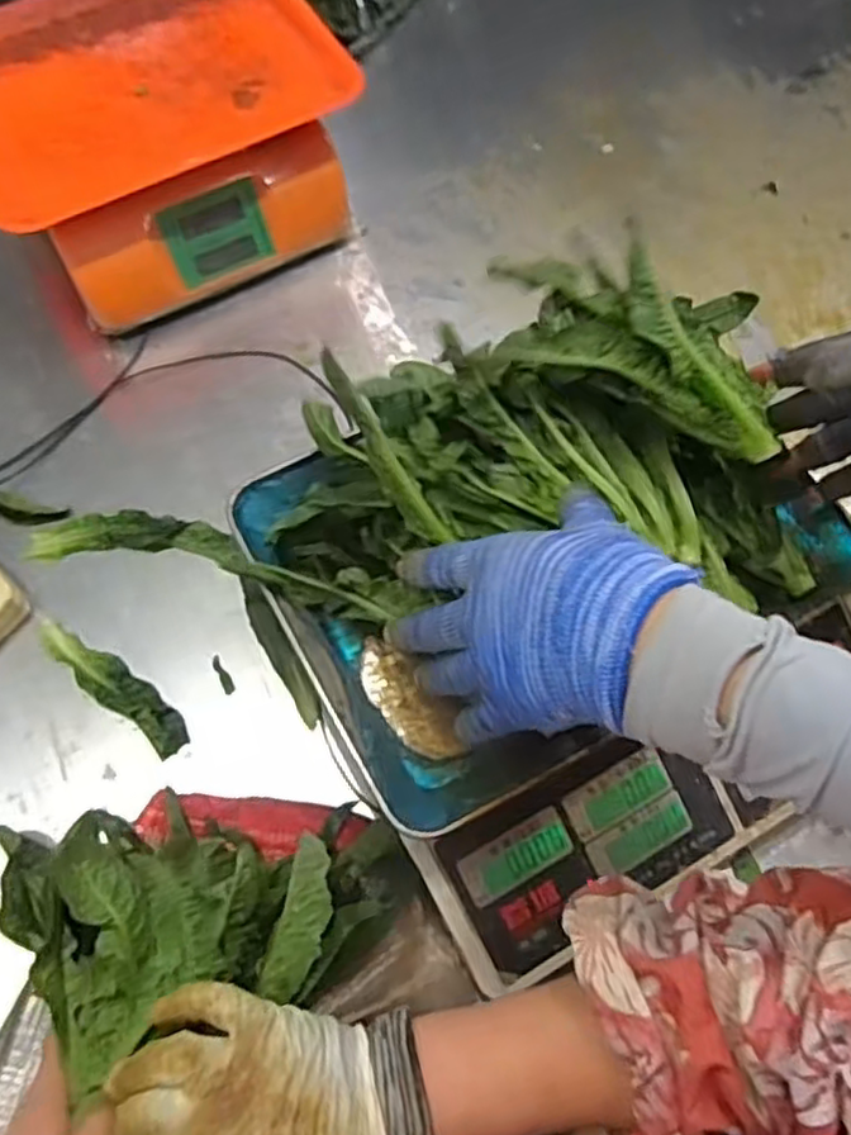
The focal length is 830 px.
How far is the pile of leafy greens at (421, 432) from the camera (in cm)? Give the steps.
Edges: (29, 555), (774, 515)
True size ≈ 41.3 cm
Apparent size = √((774 − 29)² + (555 − 515)²) = 746 px
Distance = focal length × true size / apparent size = 830 × 41.3 / 746 = 46.0 cm
